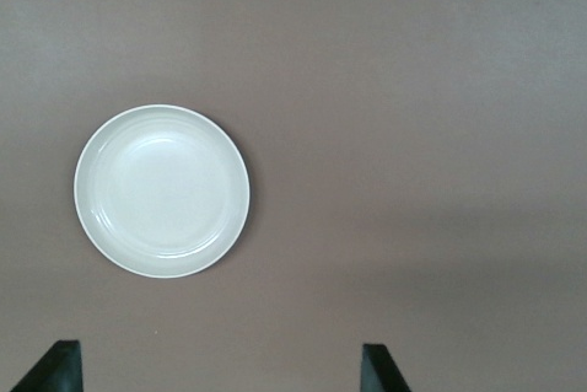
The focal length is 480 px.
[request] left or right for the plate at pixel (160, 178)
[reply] left
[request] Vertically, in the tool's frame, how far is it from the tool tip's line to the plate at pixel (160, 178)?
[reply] up 0.7in
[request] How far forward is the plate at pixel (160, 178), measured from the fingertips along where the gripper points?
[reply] 15.5in
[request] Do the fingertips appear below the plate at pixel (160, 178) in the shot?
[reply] yes
